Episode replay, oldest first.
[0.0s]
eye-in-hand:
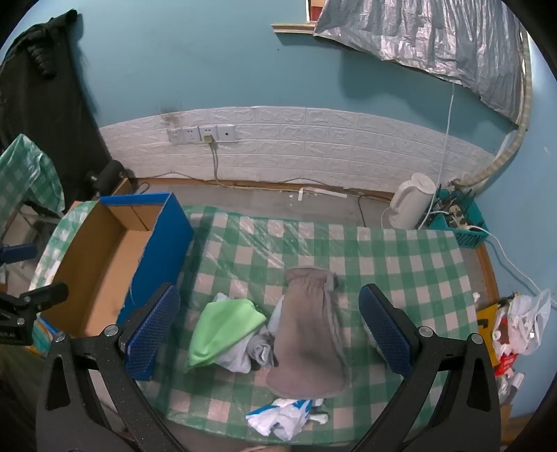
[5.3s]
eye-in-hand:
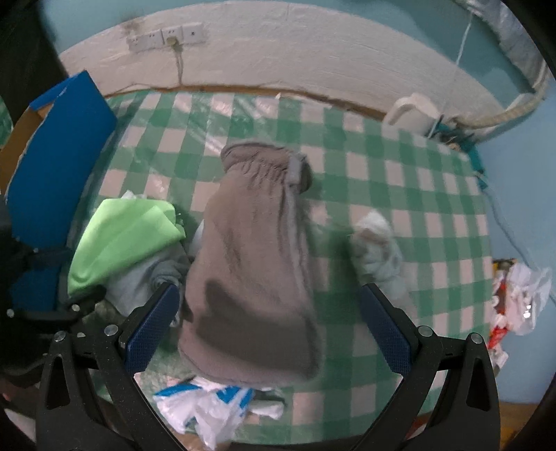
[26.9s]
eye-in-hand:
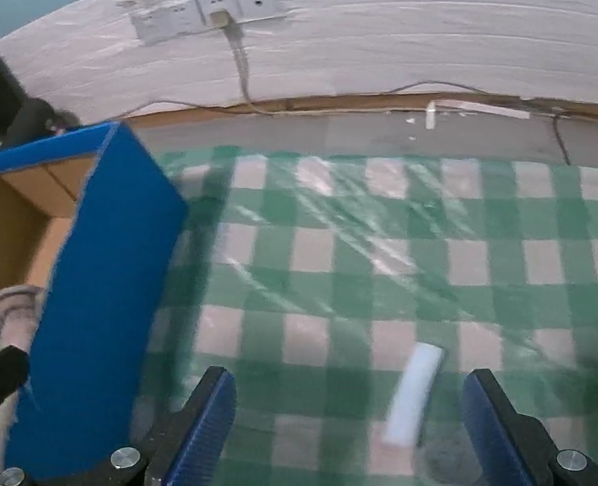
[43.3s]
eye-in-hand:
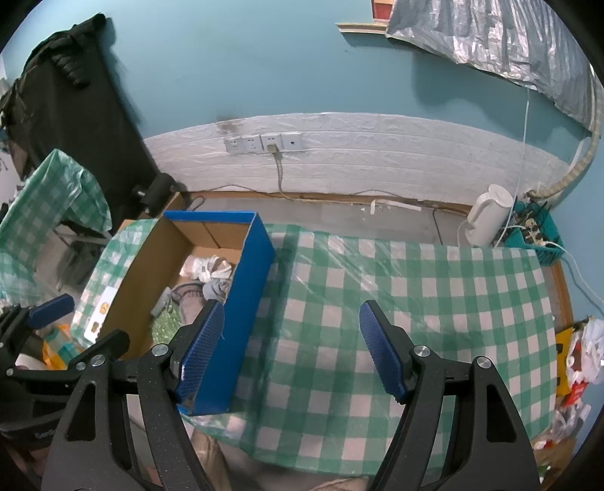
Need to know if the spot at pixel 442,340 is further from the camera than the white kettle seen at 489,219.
No

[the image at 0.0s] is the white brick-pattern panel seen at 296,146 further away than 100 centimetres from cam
No

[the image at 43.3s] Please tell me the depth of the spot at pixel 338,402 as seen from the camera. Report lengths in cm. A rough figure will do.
Approximately 27 centimetres

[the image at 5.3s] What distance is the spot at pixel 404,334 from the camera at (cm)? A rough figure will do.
Approximately 6 centimetres

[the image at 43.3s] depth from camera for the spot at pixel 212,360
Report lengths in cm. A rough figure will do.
Approximately 24 centimetres

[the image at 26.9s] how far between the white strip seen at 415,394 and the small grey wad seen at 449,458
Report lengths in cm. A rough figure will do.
Approximately 5 centimetres

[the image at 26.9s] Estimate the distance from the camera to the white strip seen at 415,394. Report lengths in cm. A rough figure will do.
Approximately 24 centimetres

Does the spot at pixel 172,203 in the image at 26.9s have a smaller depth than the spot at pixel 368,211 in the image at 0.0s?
Yes

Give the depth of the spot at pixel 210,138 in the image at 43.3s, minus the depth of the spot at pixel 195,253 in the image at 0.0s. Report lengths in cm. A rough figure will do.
51 centimetres

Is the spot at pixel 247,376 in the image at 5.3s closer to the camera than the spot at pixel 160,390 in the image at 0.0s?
Yes

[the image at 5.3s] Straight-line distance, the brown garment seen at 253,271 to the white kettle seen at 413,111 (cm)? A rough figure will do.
Approximately 70 centimetres

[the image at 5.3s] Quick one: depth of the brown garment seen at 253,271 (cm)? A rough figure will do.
Approximately 15 centimetres

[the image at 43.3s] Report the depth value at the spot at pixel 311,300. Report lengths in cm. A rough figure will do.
Approximately 37 centimetres

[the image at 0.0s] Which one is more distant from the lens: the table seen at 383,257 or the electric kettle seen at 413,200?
The electric kettle

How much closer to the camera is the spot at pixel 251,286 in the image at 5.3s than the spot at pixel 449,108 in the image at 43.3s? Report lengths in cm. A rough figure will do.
39 centimetres

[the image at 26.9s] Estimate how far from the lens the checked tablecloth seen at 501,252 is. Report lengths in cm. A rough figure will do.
Approximately 28 centimetres

